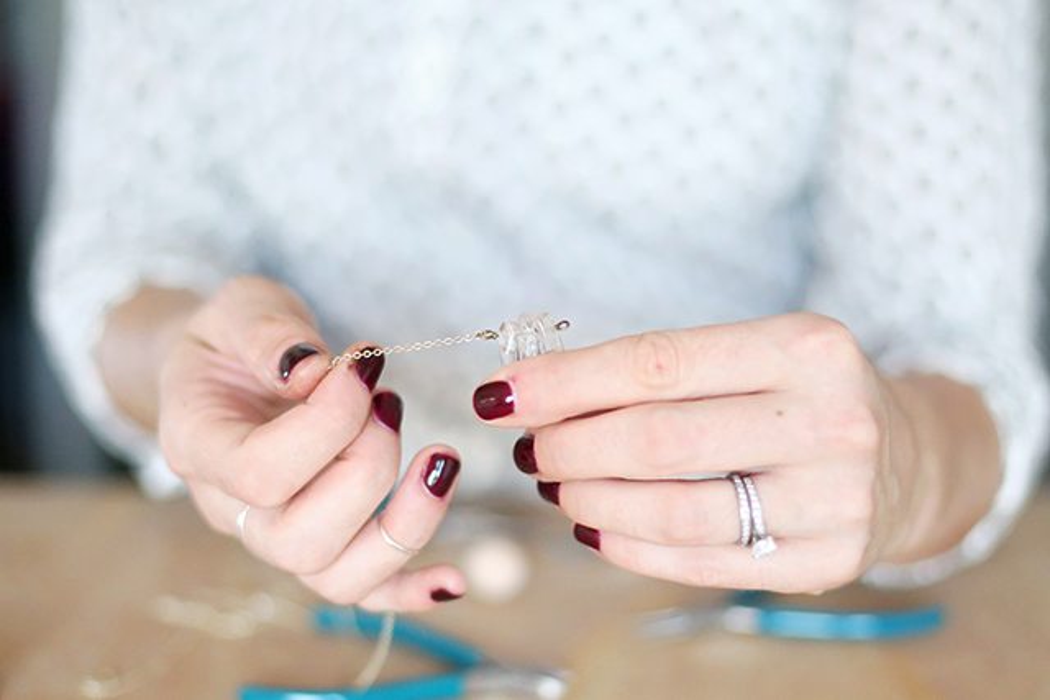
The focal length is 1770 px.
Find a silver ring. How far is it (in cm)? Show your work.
Pixel: (758, 523)
Edges: (747, 476), (765, 556)
Size in the image = √((765 - 747)² + (556 - 476)²) = 82 px
Actual size ≈ 2.1 cm
Distance from the camera = focal length · actual size / size in the image = 1770 · 2.1 / 82 = 45.3 cm
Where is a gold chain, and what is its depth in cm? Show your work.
Pixel: (412, 346)
Edges: (328, 364), (497, 333)
Size in the image = √((497 - 328)² + (364 - 333)²) = 172 px
Actual size ≈ 4.7 cm
Distance from the camera = focal length · actual size / size in the image = 1770 · 4.7 / 172 = 48.4 cm
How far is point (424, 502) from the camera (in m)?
0.46
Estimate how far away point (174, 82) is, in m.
0.64
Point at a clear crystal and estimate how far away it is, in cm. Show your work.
Pixel: (529, 336)
Edges: (499, 346), (556, 328)
Size in the image = √((556 - 499)² + (346 - 328)²) = 60 px
Actual size ≈ 1.6 cm
Distance from the camera = focal length · actual size / size in the image = 1770 · 1.6 / 60 = 47.2 cm
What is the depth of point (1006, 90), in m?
0.56
